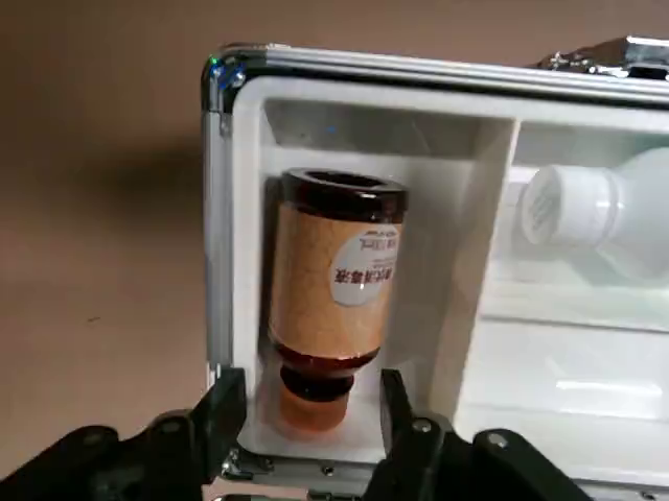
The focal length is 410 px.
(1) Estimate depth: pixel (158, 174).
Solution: 0.241 m
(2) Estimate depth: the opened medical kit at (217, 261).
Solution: 0.132 m
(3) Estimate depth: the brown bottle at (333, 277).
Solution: 0.130 m
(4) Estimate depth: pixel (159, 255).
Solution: 0.257 m
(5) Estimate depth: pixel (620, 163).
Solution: 0.142 m
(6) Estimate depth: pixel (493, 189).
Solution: 0.136 m
